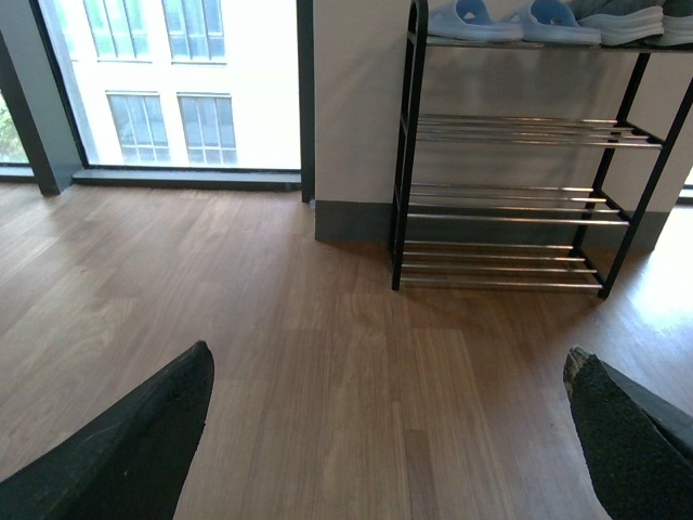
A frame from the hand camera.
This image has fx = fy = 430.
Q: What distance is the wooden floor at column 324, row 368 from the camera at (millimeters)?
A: I'd say 776 millimeters.
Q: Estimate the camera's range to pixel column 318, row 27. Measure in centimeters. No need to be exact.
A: Estimated at 95 centimeters.
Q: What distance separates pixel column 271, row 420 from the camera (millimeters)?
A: 685 millimeters, roughly.
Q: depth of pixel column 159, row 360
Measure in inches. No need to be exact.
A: Roughly 31 inches from the viewpoint.
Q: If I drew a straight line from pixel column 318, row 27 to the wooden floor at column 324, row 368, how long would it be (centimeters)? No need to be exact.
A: I'd say 73 centimeters.
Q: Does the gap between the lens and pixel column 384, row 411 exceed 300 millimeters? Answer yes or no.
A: yes
